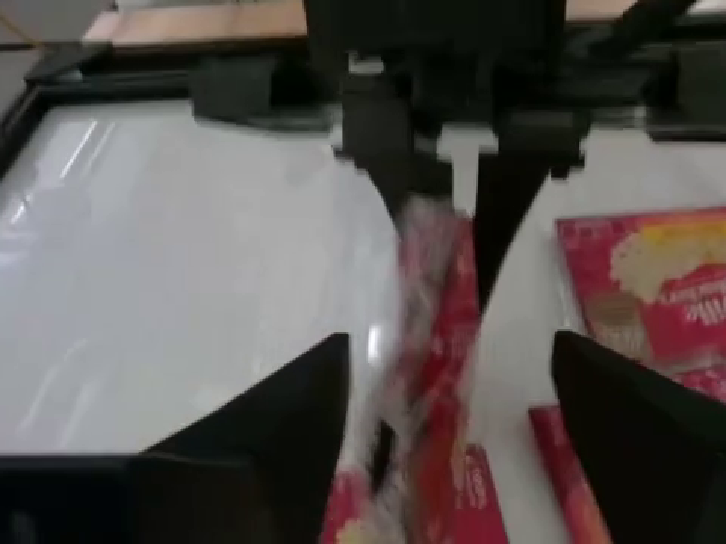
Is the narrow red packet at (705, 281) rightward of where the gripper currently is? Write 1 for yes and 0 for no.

1

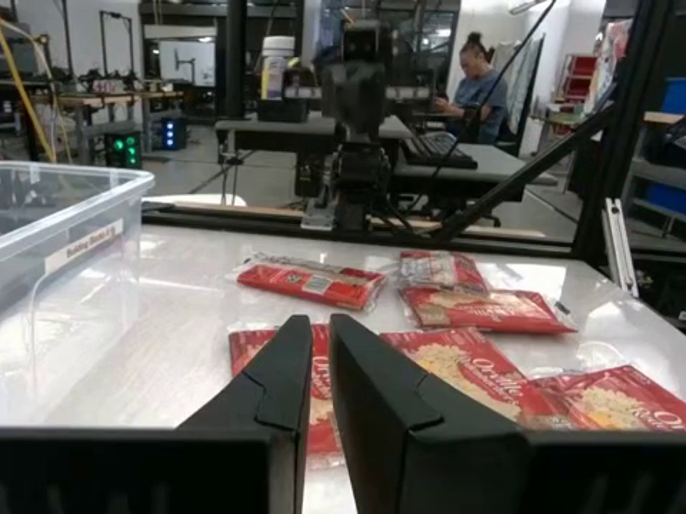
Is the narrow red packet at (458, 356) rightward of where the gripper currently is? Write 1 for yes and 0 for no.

1

